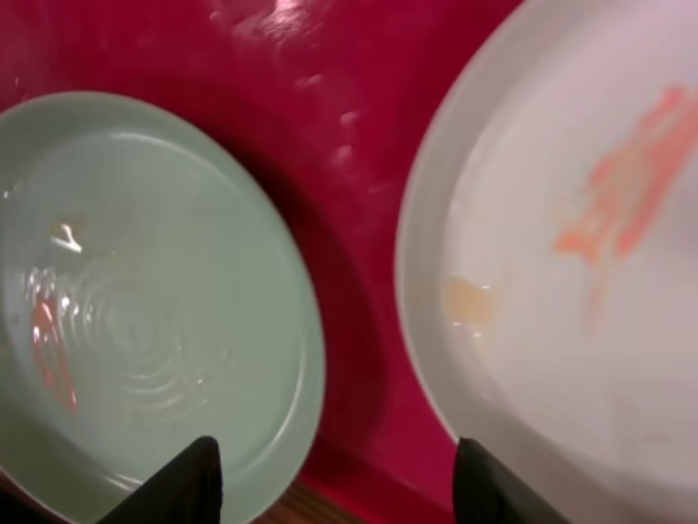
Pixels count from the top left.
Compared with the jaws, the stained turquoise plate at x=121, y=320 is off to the left.
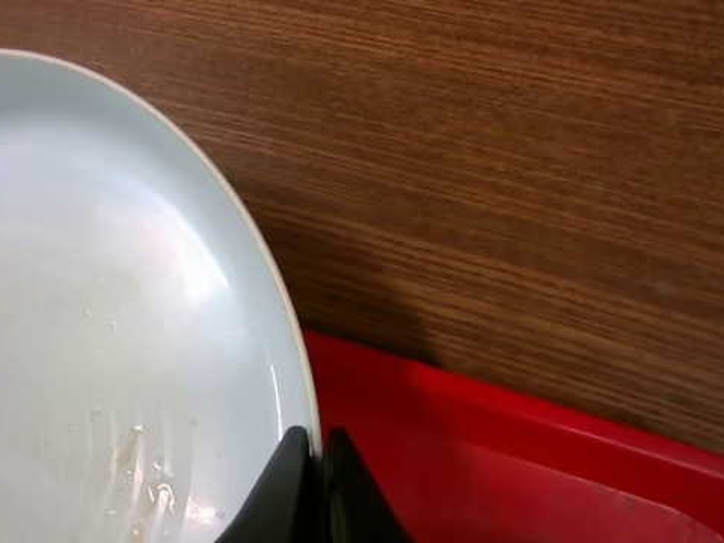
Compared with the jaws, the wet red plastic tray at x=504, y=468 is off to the right.
